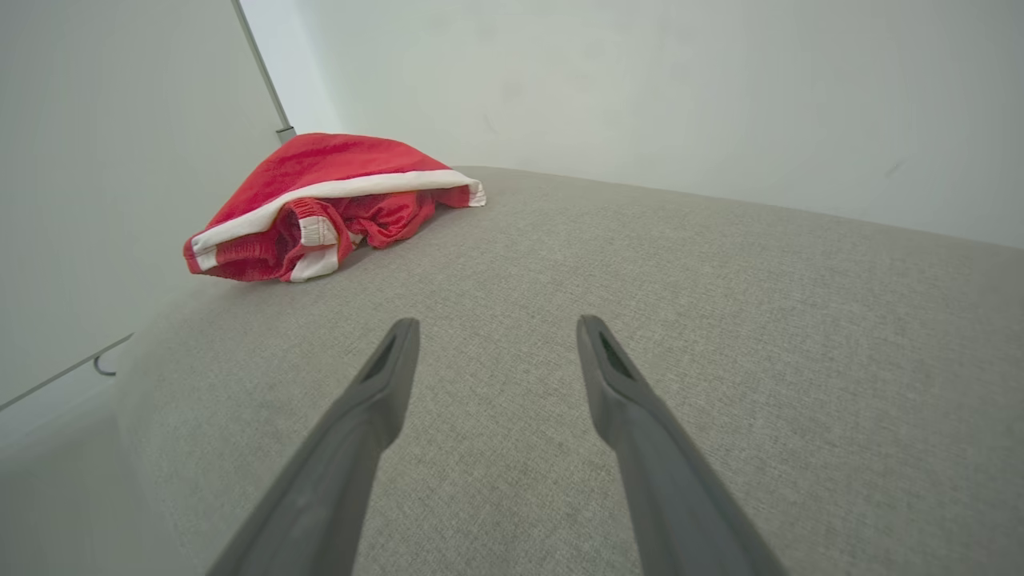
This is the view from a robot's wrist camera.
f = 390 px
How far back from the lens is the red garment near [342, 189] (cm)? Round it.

34 cm.

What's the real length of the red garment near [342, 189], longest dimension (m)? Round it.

0.23 m or so.

